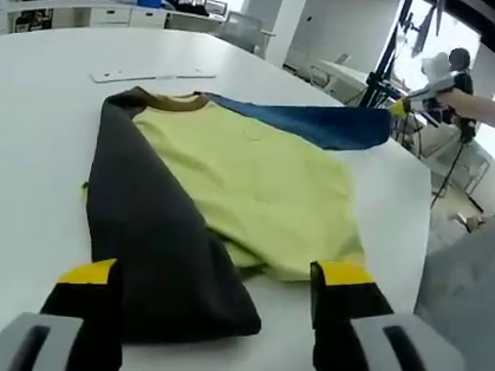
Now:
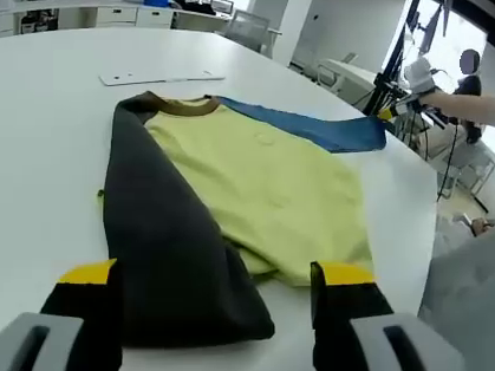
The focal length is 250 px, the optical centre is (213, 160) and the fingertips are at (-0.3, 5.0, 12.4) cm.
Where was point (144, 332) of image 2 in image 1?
[131, 328]
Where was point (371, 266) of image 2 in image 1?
[362, 260]
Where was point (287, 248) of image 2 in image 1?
[276, 242]
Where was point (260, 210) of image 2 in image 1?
[248, 205]
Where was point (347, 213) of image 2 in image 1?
[338, 208]
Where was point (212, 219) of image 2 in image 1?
[197, 212]
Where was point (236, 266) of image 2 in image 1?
[222, 259]
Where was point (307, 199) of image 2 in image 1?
[297, 194]
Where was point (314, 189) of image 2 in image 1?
[305, 185]
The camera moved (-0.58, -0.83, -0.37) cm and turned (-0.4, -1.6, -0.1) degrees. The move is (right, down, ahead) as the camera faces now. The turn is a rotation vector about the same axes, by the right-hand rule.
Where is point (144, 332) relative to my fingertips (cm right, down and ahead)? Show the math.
Same point in image 1: (131, 328)
Lens distortion: too large to triangulate
Depth by eye ≈ 12.3 cm
Right of the camera ≈ -4.2 cm
Down from the camera ≈ 10.7 cm
From the fingertips = (right, down, depth) - fingertips = (-4.2, 10.7, 12.3) - (-0.3, 5.0, 12.4) = (-3.9, 5.7, -0.1) cm
Between the fingers? no
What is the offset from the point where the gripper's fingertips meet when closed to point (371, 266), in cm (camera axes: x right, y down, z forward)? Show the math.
Same point in image 1: (362, 260)
Lens distortion: too large to triangulate
Depth by eye ≈ 18.2 cm
Right of the camera ≈ 14.7 cm
Down from the camera ≈ 9.9 cm
From the fingertips = (right, down, depth) - fingertips = (14.7, 9.9, 18.2) - (-0.3, 5.0, 12.4) = (15.0, 4.9, 5.8) cm
Between the fingers? no
